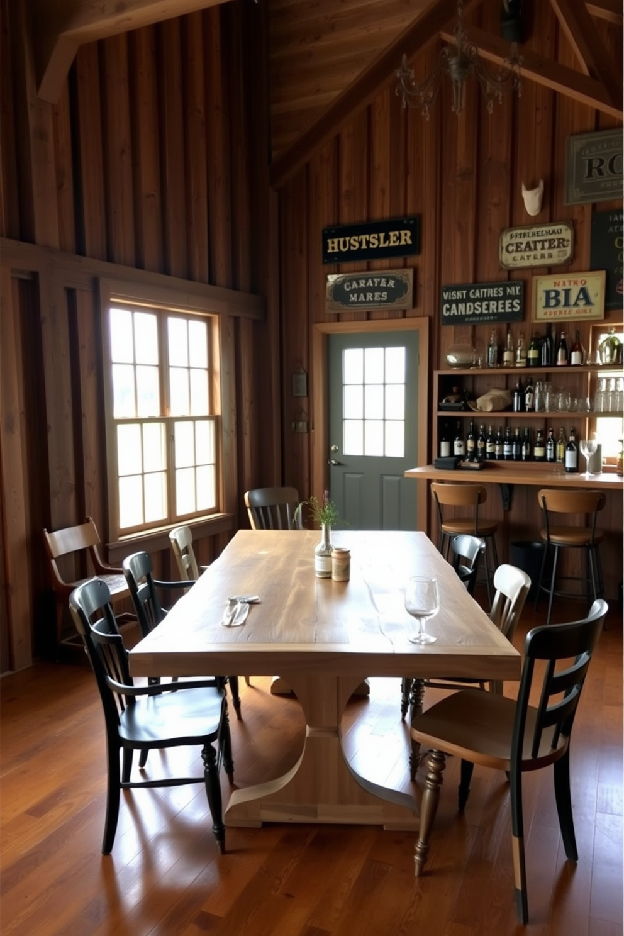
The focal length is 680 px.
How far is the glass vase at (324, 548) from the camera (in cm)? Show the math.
Edges: (324, 523), (322, 579)
True size ≈ 24.0 cm
Apparent size = √((324 - 322)² + (579 - 523)²) = 56 px
Distance = focal length · true size / apparent size = 680 · 24.0 / 56 = 291.4 cm
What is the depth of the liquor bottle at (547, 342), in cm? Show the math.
Edges: (548, 323), (547, 367)
True size ≈ 33.3 cm
Apparent size = √((548 - 547)² + (367 - 323)²) = 44 px
Distance = focal length · true size / apparent size = 680 · 33.3 / 44 = 514.6 cm
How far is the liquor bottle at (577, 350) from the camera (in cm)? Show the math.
Edges: (577, 330), (576, 366)
True size ≈ 26.7 cm
Apparent size = √((577 - 576)² + (366 - 330)²) = 36 px
Distance = focal length · true size / apparent size = 680 · 26.7 / 36 = 504.3 cm
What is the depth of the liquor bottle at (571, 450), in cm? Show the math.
Edges: (571, 428), (571, 472)
True size ≈ 33.2 cm
Apparent size = 472 - 428 = 44 px
Distance = focal length · true size / apparent size = 680 · 33.2 / 44 = 513.1 cm
